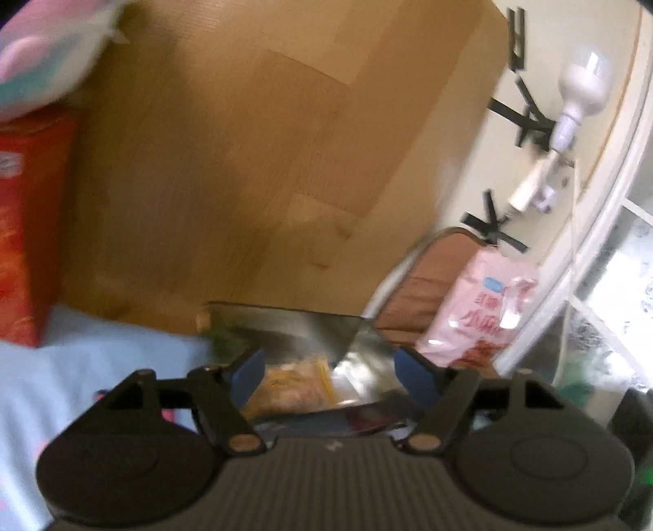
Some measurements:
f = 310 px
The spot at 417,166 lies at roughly thirty-two centimetres from the camera.
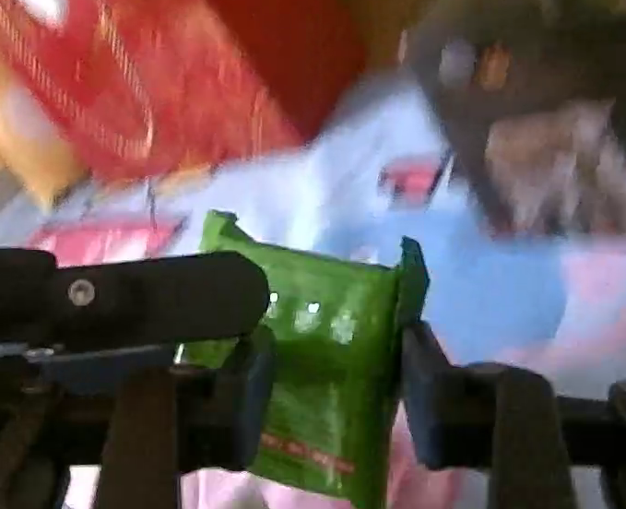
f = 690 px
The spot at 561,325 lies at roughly twenty centimetres from the camera.
